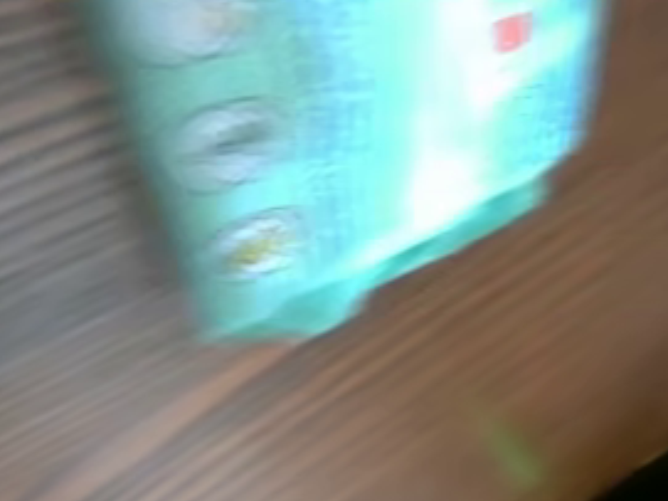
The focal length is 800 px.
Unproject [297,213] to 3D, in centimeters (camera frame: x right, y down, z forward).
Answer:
(-0.5, -0.5, 11.4)

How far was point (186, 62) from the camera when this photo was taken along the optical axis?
3.69 inches

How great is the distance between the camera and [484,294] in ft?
0.653

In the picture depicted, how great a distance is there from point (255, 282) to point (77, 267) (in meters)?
0.031

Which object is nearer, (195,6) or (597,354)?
(195,6)

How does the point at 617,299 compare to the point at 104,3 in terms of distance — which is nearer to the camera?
the point at 104,3

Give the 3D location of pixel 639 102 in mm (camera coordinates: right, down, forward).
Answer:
(69, -33, 187)

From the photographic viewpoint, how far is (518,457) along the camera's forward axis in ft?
0.891

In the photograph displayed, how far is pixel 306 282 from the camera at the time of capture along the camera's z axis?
124 mm

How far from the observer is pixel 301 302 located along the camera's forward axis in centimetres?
12.8

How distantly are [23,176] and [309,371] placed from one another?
0.085 m

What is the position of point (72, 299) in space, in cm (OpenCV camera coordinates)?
(-4.4, 0.8, 13.1)

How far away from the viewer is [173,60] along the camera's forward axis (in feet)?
0.307

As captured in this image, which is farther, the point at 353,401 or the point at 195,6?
the point at 353,401

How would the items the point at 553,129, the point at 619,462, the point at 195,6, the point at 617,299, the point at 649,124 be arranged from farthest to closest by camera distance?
the point at 619,462 > the point at 617,299 > the point at 649,124 > the point at 553,129 > the point at 195,6

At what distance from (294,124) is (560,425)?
0.203m

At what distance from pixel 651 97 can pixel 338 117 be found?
0.364 ft

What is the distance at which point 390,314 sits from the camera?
0.183m

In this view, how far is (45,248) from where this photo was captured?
0.402 ft

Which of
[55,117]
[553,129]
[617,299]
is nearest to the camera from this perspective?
[55,117]

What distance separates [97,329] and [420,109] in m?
0.067

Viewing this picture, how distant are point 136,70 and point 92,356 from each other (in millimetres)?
63

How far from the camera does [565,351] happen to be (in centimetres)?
24.3
